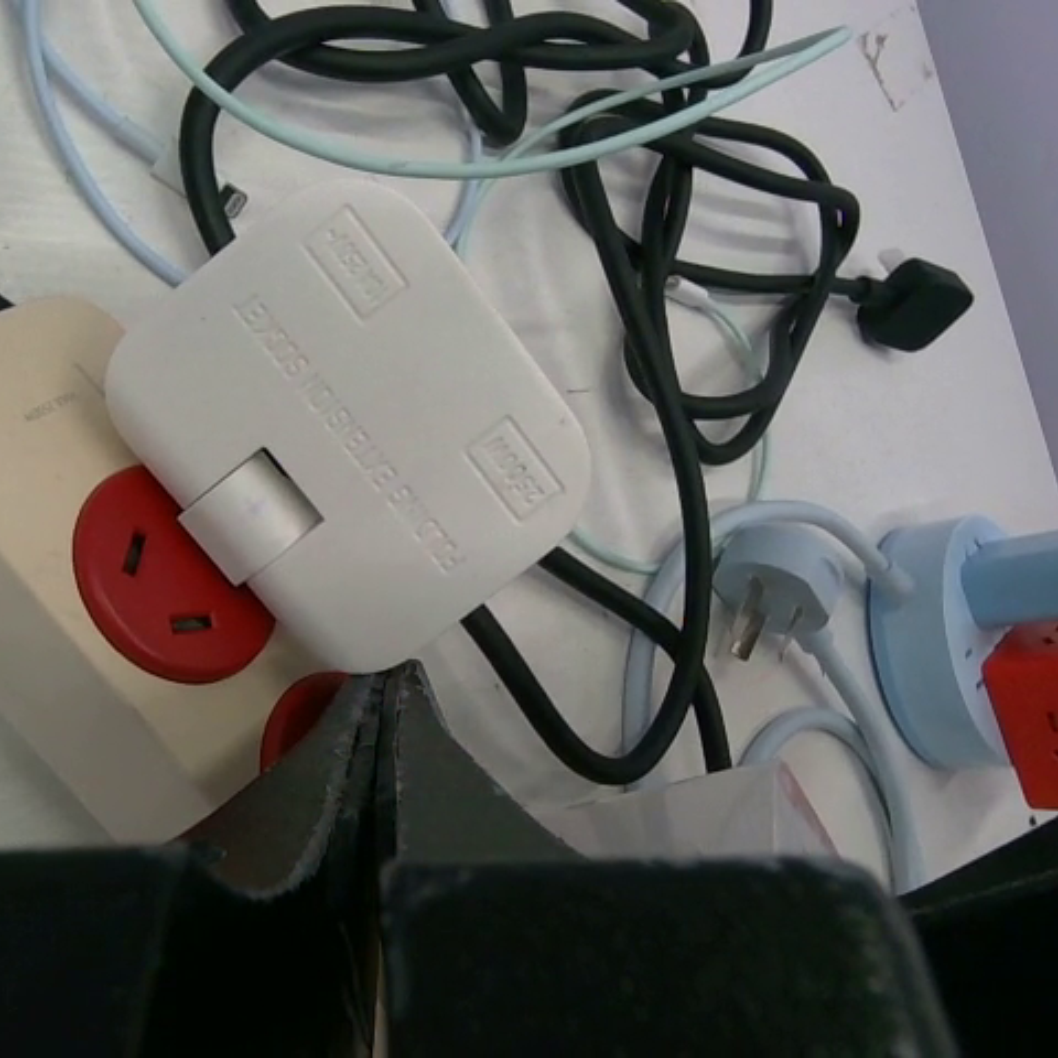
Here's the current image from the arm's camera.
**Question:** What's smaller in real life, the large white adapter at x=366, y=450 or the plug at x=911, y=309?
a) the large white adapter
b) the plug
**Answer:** b)

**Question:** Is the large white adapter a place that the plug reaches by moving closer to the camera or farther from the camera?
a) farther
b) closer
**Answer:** b)

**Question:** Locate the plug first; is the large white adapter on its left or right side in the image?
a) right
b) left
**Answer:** b)

